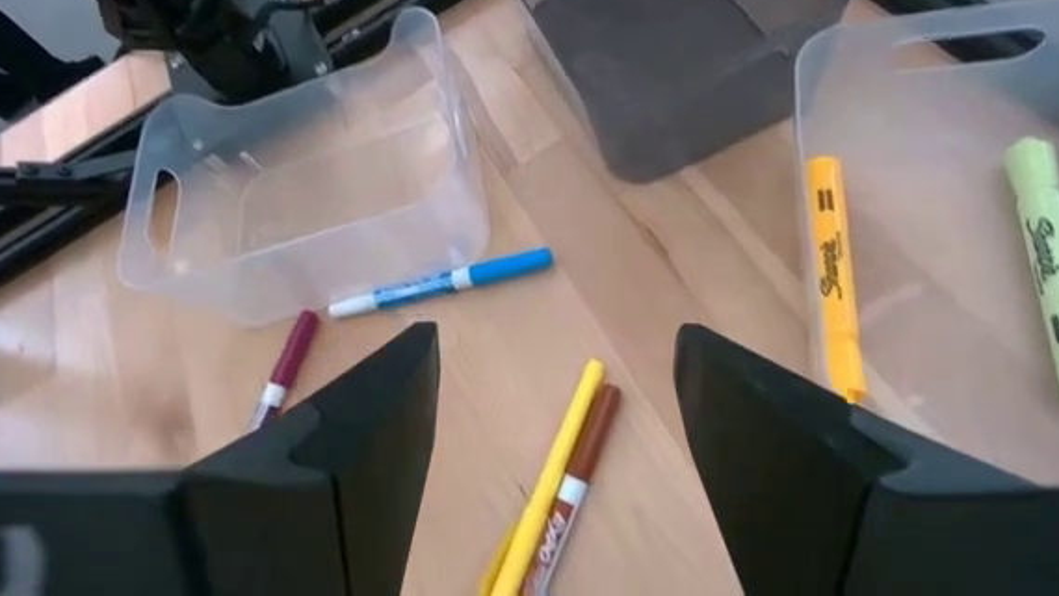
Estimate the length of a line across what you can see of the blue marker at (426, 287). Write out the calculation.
Physical size ≈ 13.8 cm
Opposite edges: (329, 312), (552, 256)
Size in pixels = √((552 − 329)² + (312 − 256)²) = 230 px
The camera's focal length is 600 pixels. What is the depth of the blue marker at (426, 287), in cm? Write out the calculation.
Distance from the camera = focal length × physical size ÷ size in pixels = 600 × 13.8 ÷ 230 = 36.0 cm
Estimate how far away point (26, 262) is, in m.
0.462
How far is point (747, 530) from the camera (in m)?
0.082
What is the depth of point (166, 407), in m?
0.371
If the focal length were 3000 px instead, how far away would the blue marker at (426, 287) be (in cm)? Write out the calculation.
Distance from the camera = focal length × physical size ÷ size in pixels = 3000 × 13.8 ÷ 230 = 180.0 cm
